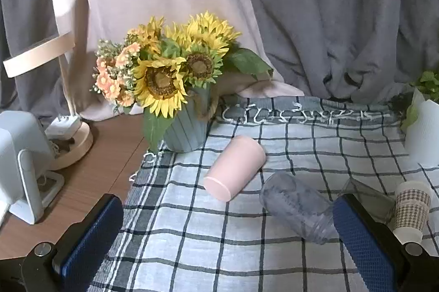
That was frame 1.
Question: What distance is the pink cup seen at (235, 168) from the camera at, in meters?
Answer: 0.413 m.

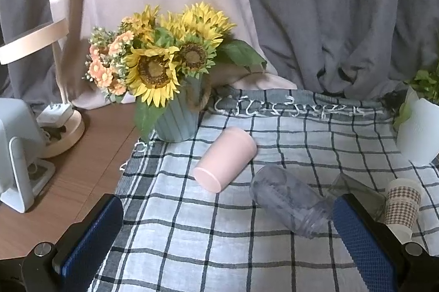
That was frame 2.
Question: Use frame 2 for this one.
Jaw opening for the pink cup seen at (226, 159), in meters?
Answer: 0.070 m.

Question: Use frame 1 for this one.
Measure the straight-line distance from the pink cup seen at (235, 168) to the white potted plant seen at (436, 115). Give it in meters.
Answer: 0.394 m.

